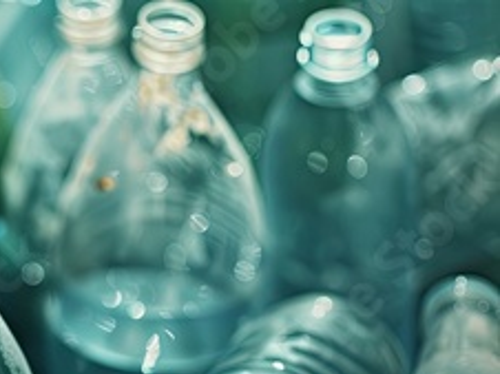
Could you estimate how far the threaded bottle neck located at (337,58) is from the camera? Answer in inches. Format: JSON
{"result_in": 34.4}

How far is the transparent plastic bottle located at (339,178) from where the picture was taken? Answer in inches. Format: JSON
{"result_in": 35.5}

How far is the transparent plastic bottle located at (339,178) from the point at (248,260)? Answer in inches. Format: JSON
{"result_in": 1.8}

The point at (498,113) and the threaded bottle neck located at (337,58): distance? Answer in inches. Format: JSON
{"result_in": 4.6}

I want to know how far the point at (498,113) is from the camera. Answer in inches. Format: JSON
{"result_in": 37.8}

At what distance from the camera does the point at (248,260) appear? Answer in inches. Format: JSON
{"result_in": 35.7}

